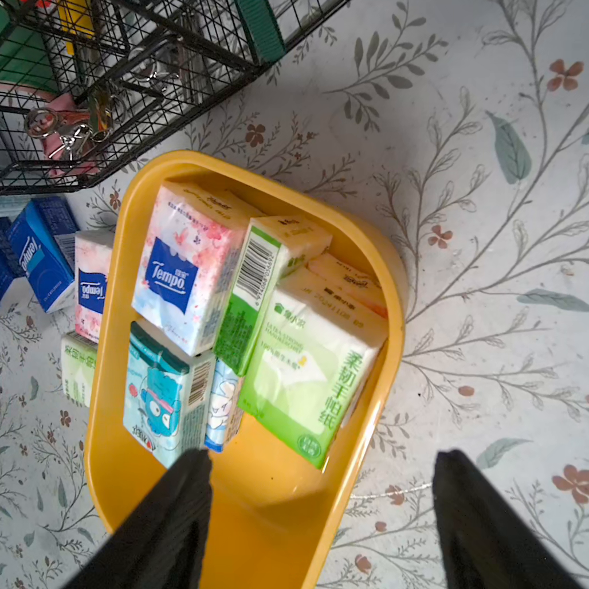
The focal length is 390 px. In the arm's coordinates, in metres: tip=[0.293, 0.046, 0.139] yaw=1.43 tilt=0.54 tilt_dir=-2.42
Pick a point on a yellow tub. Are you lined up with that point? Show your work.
Yellow tub: pixel (280, 503)
Where the gripper would land: (400, 362)
Offset right in the image ≈ -0.097 m
Offset up in the image ≈ -0.139 m
Image right, in the arm's axes = (cos(yaw), sin(yaw)) = (cos(1.43), sin(1.43)) = (0.140, 0.990)
Image up, in the arm's axes = (-sin(yaw), cos(yaw)) = (-0.990, 0.140)
Move = offset right × image right + offset up × image up = -0.097 × (0.140, 0.990) + (-0.139) × (-0.990, 0.140) = (0.124, -0.115) m
New position = tip + move = (0.293, 0.046) + (0.124, -0.115) = (0.417, -0.069) m
Distance to move = √(0.124² + (-0.115)²) = 0.169 m
Lined up (within 0.02 m)? 0.169 ≥ 0.02, so no
